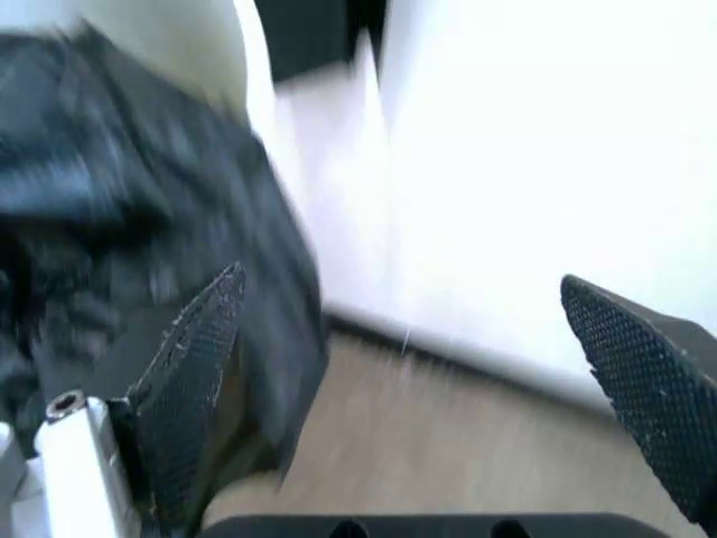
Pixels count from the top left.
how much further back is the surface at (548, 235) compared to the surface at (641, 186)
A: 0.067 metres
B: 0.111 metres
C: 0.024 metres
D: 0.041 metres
A
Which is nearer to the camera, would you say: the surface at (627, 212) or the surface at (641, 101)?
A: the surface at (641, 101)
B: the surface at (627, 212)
A
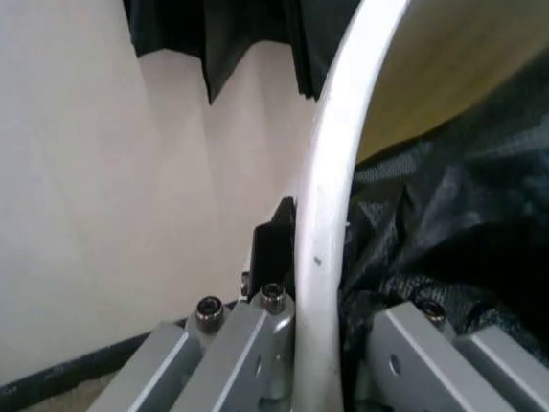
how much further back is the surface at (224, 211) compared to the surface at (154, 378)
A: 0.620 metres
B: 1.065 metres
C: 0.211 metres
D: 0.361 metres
D
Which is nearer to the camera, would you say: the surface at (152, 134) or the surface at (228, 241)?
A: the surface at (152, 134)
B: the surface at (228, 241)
A
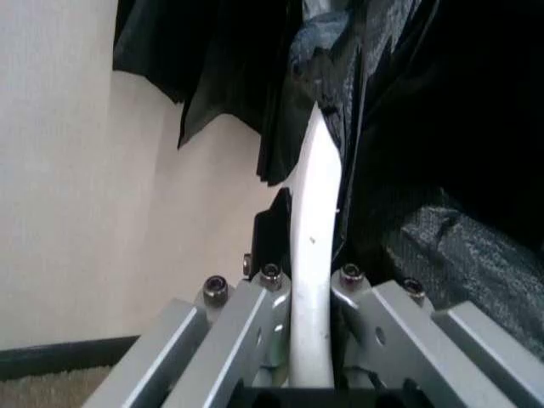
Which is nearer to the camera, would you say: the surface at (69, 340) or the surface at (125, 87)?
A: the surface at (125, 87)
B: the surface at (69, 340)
A
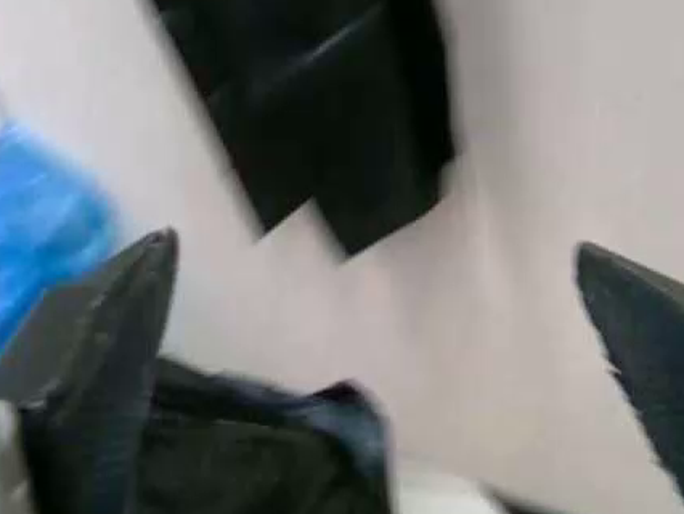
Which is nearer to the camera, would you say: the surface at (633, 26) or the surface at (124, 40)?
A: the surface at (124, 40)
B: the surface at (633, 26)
B
